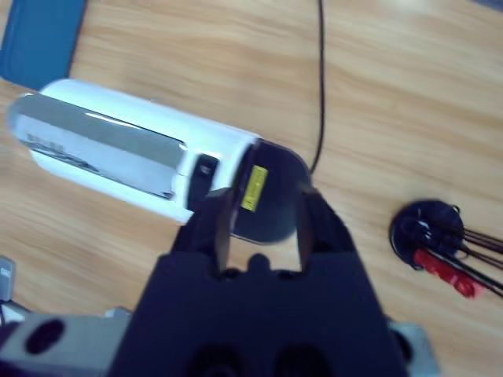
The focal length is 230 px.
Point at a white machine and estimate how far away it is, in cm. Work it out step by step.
Location: (158, 157)
Edges: (7, 112), (284, 198)
Apparent size = √((284 - 7)² + (198 - 112)²) = 290 px
True size ≈ 26.1 cm
Depth = focal length × true size / apparent size = 230 × 26.1 / 290 = 20.7 cm
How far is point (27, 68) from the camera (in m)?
0.434
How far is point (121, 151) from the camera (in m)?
0.190
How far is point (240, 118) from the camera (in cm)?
39.5
